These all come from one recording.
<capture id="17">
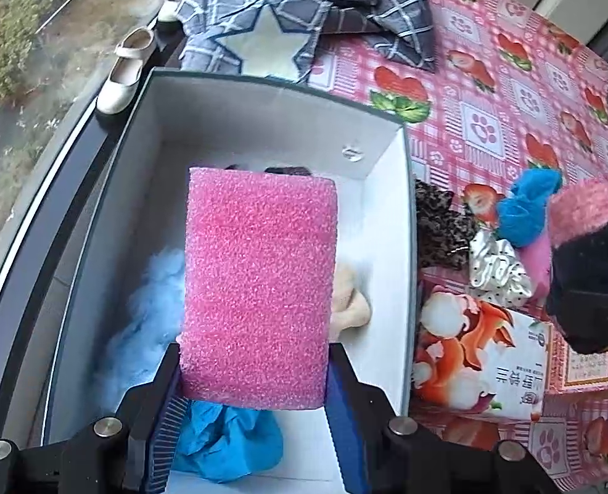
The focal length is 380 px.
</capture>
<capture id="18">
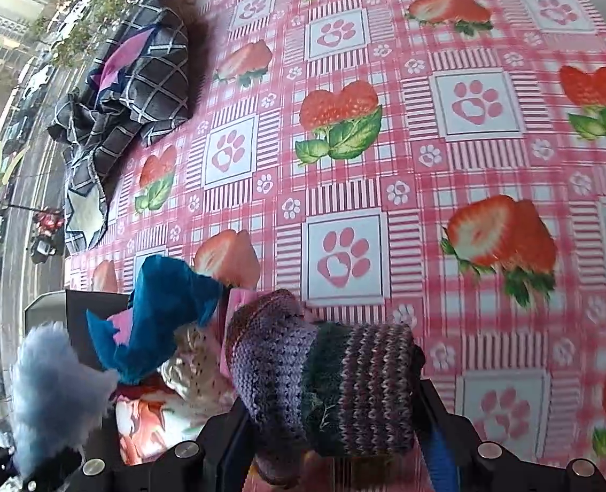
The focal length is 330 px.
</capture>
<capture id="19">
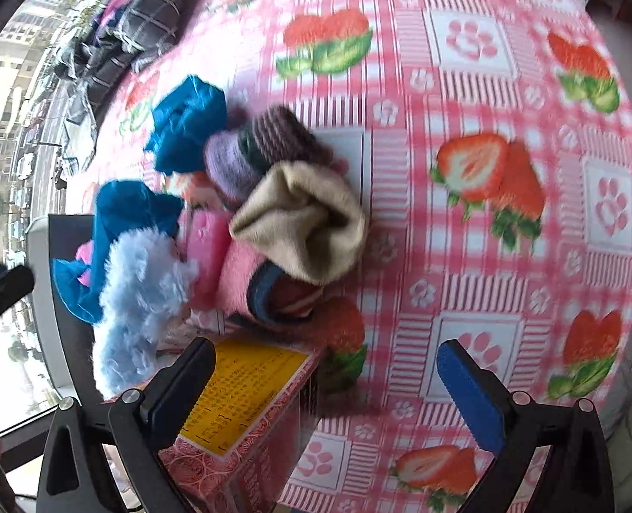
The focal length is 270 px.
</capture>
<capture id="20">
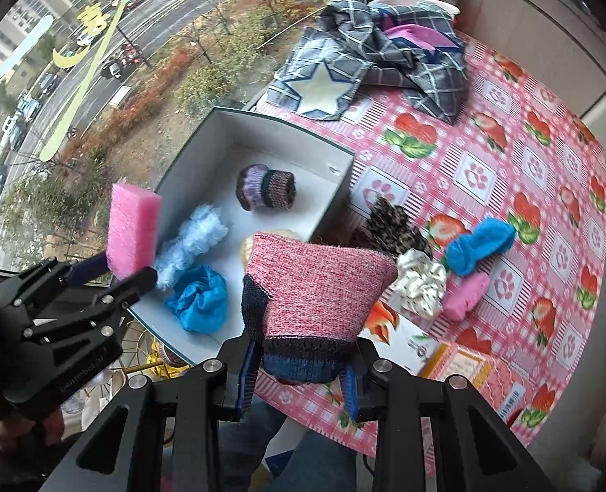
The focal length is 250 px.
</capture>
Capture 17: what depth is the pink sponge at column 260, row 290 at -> As far as I can tell, the pink sponge at column 260, row 290 is 0.102 m from the camera.
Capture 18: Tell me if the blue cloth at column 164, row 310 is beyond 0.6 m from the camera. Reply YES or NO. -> NO
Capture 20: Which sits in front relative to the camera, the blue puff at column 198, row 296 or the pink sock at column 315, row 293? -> Between the pink sock at column 315, row 293 and the blue puff at column 198, row 296, the nearer to the camera turns out to be the pink sock.
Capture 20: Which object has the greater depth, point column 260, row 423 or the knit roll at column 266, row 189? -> Looking at point column 260, row 423 and the knit roll at column 266, row 189, the one further back is point column 260, row 423.
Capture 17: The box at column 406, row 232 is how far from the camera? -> The box at column 406, row 232 lies at roughly 0.252 m from the camera.
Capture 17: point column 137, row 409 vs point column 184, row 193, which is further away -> Of point column 137, row 409 and point column 184, row 193, the one with the larger depth is point column 184, row 193.
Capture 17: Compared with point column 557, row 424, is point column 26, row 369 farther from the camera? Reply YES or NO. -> YES
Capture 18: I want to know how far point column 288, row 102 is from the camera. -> Along the camera's viewing axis, point column 288, row 102 is 0.312 m out.
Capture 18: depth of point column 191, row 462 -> The picture puts point column 191, row 462 at a depth of 0.063 m.
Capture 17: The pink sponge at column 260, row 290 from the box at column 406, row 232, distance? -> The real-world distance between the pink sponge at column 260, row 290 and the box at column 406, row 232 is approximately 0.172 m.
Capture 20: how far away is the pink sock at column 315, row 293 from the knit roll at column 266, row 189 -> The distance separating the knit roll at column 266, row 189 and the pink sock at column 315, row 293 is roughly 0.241 m.
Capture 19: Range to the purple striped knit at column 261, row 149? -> Seen from the camera, the purple striped knit at column 261, row 149 lies at a depth of 0.140 m.
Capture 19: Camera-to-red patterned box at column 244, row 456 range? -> As far as I can tell, the red patterned box at column 244, row 456 is 0.081 m from the camera.
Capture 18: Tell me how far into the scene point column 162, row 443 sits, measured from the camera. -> From the lens, point column 162, row 443 is about 0.235 m away.
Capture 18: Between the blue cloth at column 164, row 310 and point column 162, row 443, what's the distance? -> The blue cloth at column 164, row 310 and point column 162, row 443 sit about 0.121 m from each other.
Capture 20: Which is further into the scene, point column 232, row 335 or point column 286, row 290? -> Between point column 232, row 335 and point column 286, row 290, the one lying at greater depth is point column 232, row 335.
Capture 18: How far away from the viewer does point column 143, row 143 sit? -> The camera depth at point column 143, row 143 is 0.423 m.
